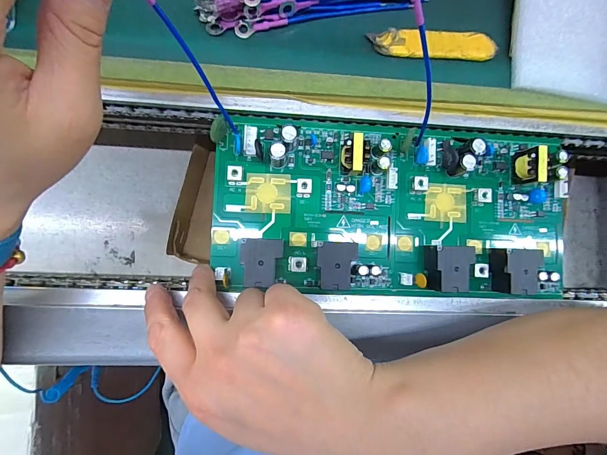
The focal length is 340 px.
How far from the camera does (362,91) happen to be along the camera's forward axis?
0.765 ft

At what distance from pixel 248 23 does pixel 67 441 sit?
606mm

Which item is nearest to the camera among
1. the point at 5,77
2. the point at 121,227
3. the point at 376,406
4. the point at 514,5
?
the point at 5,77

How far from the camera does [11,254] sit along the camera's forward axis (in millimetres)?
171

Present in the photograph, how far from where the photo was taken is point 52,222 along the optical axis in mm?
323

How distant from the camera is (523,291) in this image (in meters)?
0.230

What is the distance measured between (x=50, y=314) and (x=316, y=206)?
18.1 centimetres

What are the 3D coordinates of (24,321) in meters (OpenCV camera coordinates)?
(-0.168, 0.057, 0.204)

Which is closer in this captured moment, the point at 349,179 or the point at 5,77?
the point at 5,77

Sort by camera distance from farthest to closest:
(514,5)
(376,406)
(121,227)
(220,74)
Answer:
(121,227), (514,5), (220,74), (376,406)

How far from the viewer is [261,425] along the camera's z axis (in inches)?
5.89

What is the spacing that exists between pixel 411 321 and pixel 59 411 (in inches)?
20.55

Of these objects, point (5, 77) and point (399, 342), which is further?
point (399, 342)

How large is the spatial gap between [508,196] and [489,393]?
157 millimetres

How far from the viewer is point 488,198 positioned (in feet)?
0.799

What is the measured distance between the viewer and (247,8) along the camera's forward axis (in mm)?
228

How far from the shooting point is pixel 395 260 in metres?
0.246

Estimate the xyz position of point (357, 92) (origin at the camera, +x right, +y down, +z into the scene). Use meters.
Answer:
(0.037, -0.093, 0.232)

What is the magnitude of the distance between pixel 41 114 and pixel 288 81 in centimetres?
15.0

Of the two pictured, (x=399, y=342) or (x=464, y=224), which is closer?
(x=399, y=342)

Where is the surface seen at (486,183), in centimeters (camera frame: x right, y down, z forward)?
(13.7, -3.3, 25.4)

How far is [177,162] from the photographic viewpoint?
33.5 cm

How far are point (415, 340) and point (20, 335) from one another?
0.811ft
